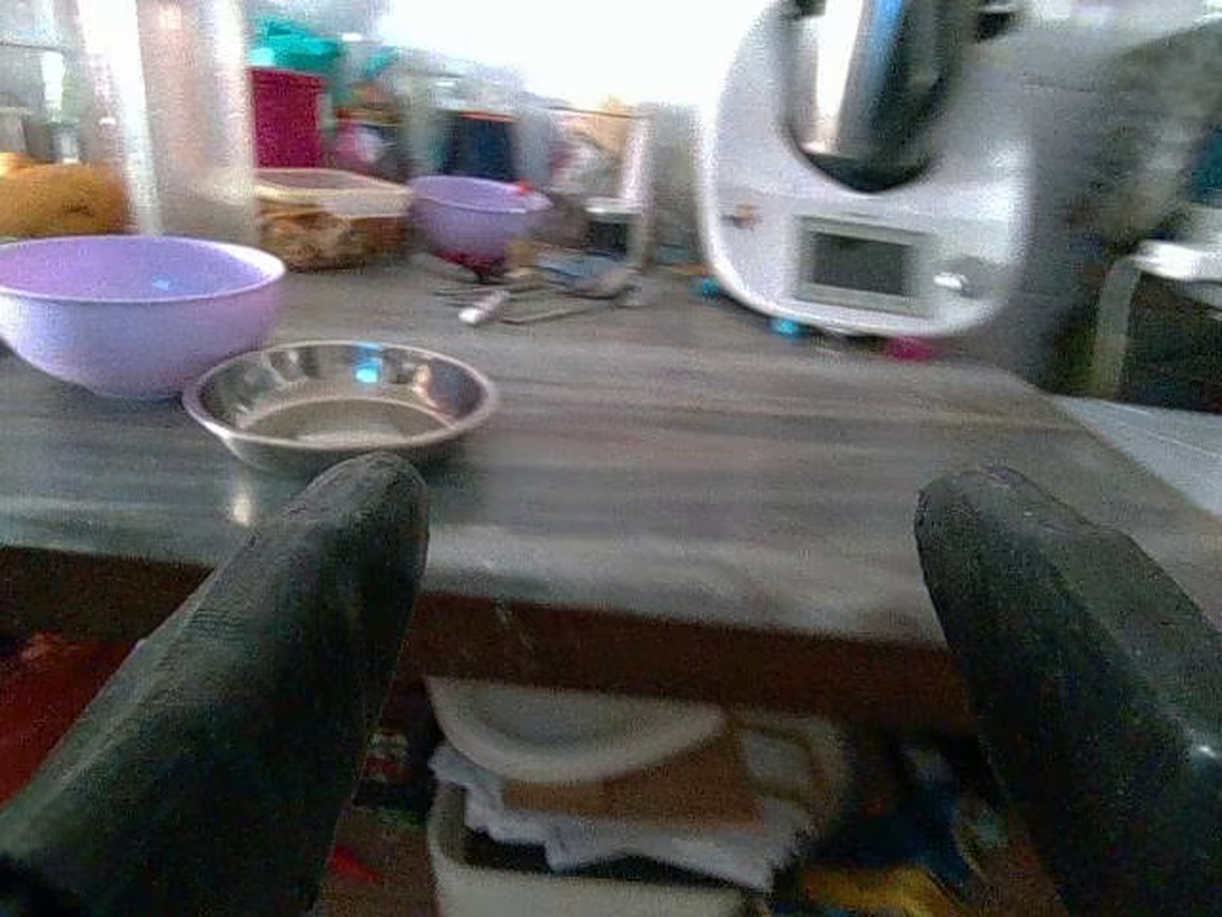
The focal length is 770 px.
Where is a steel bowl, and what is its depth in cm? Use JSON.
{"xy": [346, 396], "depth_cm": 38.6}
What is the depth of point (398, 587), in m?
0.088
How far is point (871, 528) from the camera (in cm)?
36.1
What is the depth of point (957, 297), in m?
0.650
